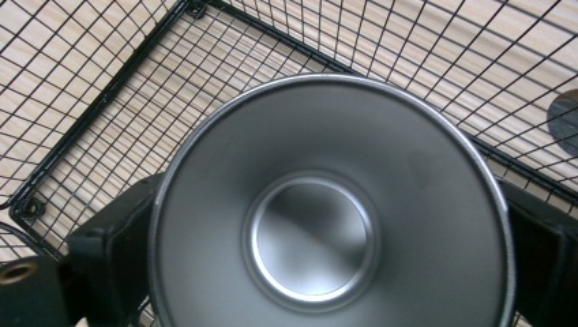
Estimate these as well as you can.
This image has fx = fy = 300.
**Question:** So how far away from us is the spot at x=188, y=29 in this picture?
**Answer:** 217 millimetres.

**Question:** Can you tell how far the spot at x=511, y=66 is from the camera?
**Answer:** 194 millimetres.

**Question:** In the actual world, the spot at x=518, y=66 is how far from the spot at x=53, y=205?
**Answer:** 317 millimetres.

**Question:** Could you estimate how far the spot at x=375, y=40 is from the camera?
**Answer:** 202 millimetres.

**Question:** The spot at x=188, y=29 to the spot at x=511, y=66, how far?
**Answer:** 225 millimetres.

**Question:** How far is it from the spot at x=124, y=94 over to the spot at x=375, y=40?
**Answer:** 179 millimetres.

**Question:** Find out if the spot at x=124, y=94 is farther than 500 millimetres from the camera
Write 1 for yes and 0 for no.
**Answer:** 0

